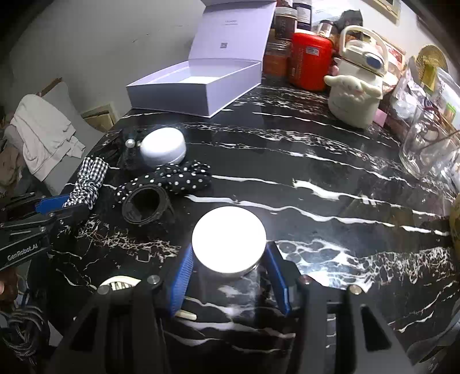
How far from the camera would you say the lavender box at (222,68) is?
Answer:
36.9 cm
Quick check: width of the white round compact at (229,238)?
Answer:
4.9 cm
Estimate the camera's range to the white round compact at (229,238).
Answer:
11.1 cm
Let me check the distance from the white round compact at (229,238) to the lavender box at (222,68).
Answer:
44.9 cm
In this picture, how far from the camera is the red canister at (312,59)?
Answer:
27.5 cm
